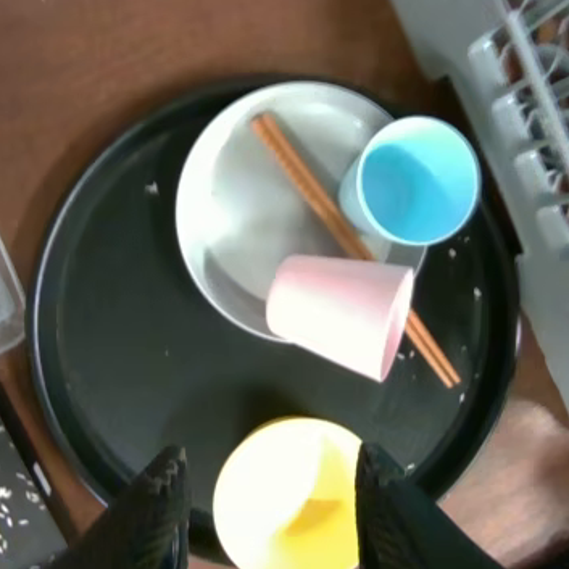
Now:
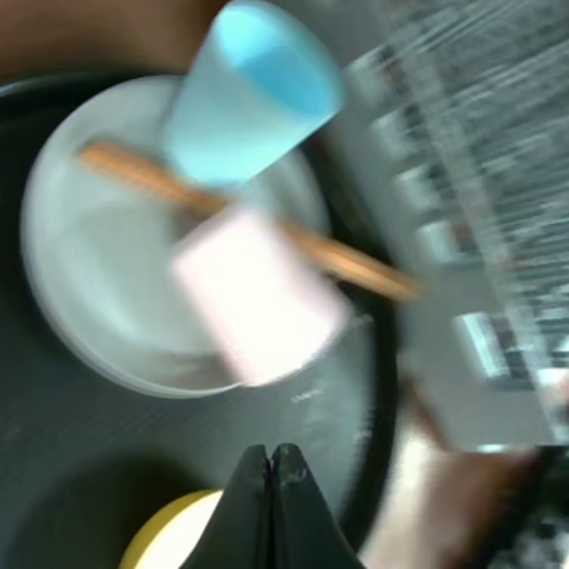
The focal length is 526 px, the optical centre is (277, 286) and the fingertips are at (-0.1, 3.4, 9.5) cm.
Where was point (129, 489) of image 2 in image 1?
[249, 400]
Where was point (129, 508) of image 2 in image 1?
[248, 413]
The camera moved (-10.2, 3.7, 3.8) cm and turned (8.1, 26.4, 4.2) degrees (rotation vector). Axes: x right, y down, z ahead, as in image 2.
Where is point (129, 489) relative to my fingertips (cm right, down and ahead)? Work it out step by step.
In image 1: (249, 400)
Lens distortion: small
Corrected for the turn = (249, 400) rotated by (-8.1, -26.4, -4.2) degrees = (-14, 518)
Disparity in x = -14 − 129 = -143 px
Pixels from centre = -14 − 277 = -291 px
Depth = (focal length × move right − pixels from centre × move ahead) / disparity = (526 × (-10.2) − (-291) × 3.8) / (-143) = (-5365.2 − (-1105.8)) / (-143) = -4259.4 / (-143) = 29.8 cm
Right of the camera ≈ -8.5 cm
Down from the camera ≈ 11.6 cm
From the fingertips = (right, down, depth) − fingertips = (-8.5, 11.6, 29.8) − (-0.1, 3.4, 9.5) = (-8.4, 8.2, 20.3) cm
Between the fingers? no
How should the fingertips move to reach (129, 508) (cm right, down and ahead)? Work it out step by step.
In image 1: (248, 413)
Lens distortion: small
Corrected for the turn = (248, 413) rotated by (-8.1, -26.4, -4.2) degrees = (-15, 534)
Disparity in x = -15 − 129 = -144 px
Pixels from centre = -15 − 277 = -292 px
Depth = (focal length × move right − pixels from centre × move ahead) / disparity = (526 × (-10.2) − (-292) × 3.8) / (-144) = (-5365.2 − (-1109.6)) / (-144) = -4255.6 / (-144) = 29.6 cm
Right of the camera = (x − centre x) × depth / focal length = (129 − 277) × 29.6 / 526 = -8.3 cm
Down from the camera = (y − centre y) × depth / focal length = (508 − 286) × 29.6 / 526 = 12.5 cm
From the fingertips = (right, down, depth) − fingertips = (-8.3, 12.5, 29.6) − (-0.1, 3.4, 9.5) = (-8.2, 9.1, 20.1) cm
Between the fingers? no
